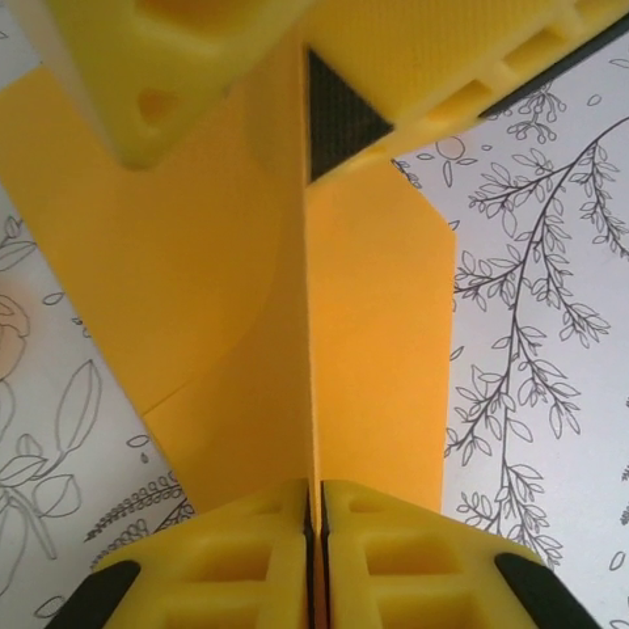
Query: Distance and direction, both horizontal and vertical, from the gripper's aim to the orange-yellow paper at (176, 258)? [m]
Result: left: 0.034 metres and up: 0.029 metres
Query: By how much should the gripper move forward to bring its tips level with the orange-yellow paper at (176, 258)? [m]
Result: 0.050 metres
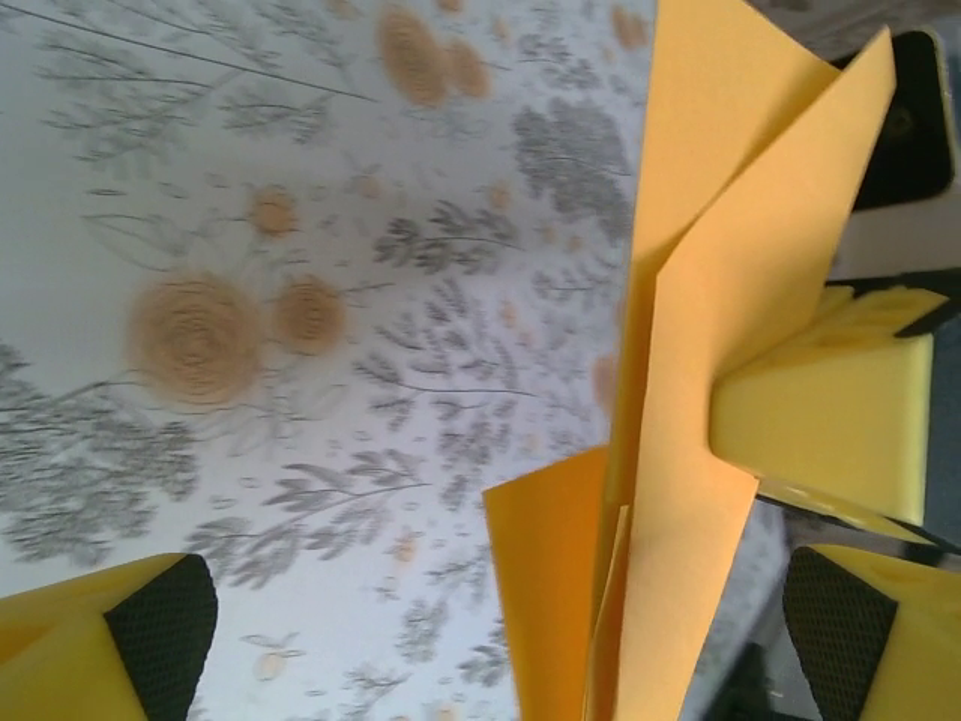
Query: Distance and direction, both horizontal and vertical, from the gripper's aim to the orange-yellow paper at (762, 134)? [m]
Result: right: 0.051 metres and up: 0.062 metres
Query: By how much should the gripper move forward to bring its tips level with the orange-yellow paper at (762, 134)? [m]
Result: 0.050 metres
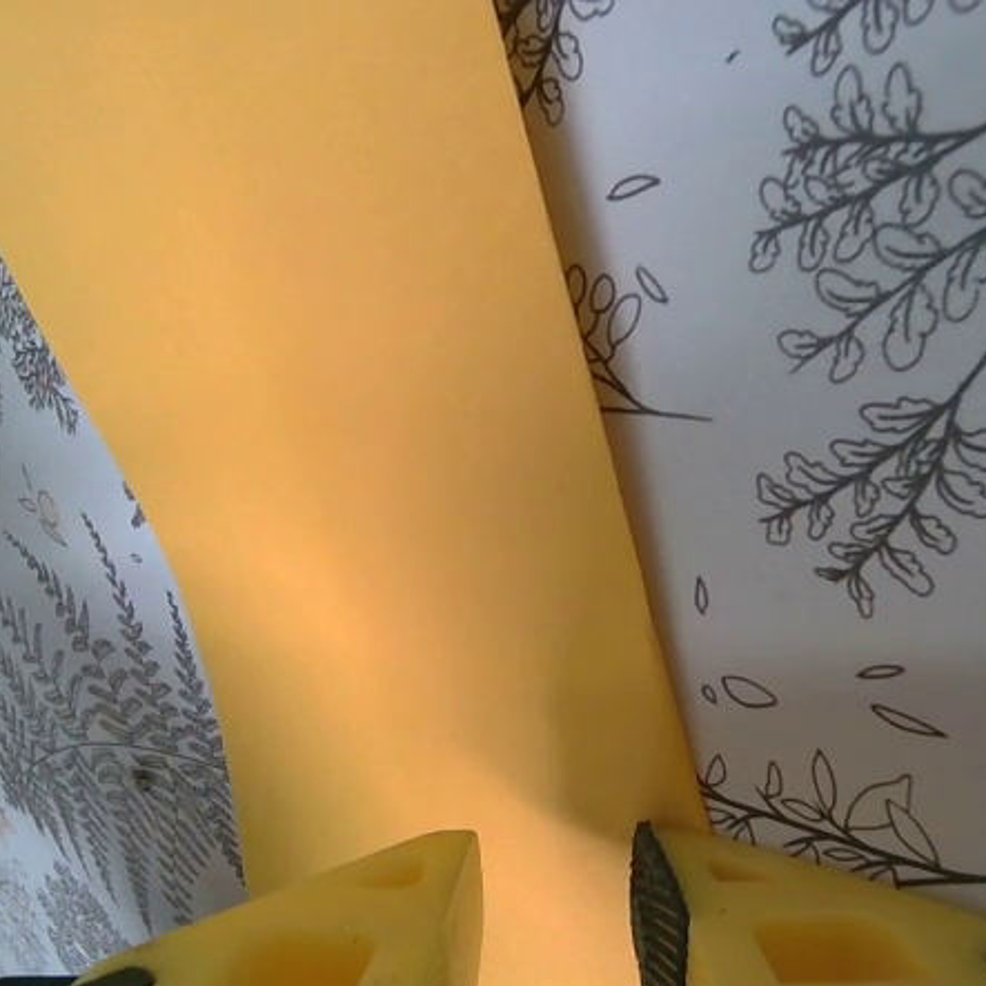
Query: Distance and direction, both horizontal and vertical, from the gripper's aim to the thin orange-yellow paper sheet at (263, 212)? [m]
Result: left: 0.033 metres and up: 0.063 metres
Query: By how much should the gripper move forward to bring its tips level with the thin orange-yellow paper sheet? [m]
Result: 0.032 metres
